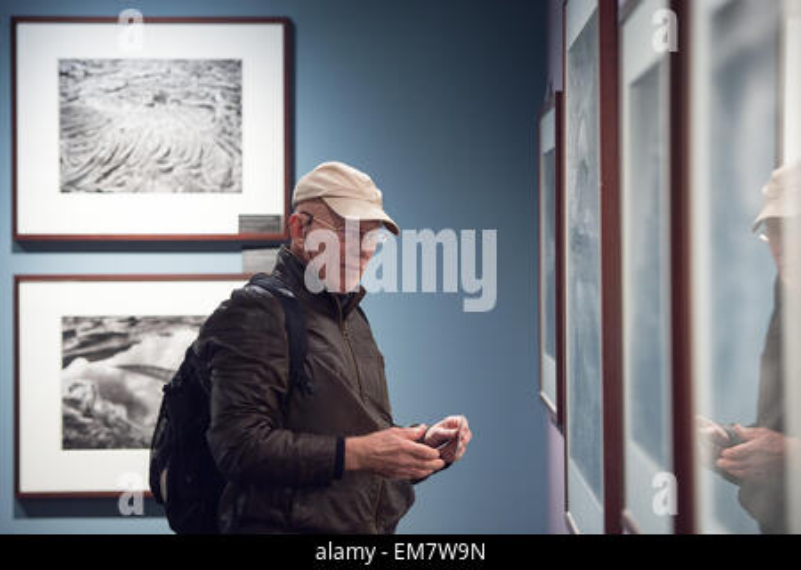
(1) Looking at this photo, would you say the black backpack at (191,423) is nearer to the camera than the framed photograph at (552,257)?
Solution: yes
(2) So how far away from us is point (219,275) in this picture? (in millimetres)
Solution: 2848
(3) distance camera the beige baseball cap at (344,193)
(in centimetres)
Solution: 193.0
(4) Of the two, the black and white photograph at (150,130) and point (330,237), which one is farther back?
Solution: black and white photograph at (150,130)
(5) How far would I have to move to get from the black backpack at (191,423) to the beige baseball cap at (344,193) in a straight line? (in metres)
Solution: 0.477
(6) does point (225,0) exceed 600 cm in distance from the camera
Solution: no
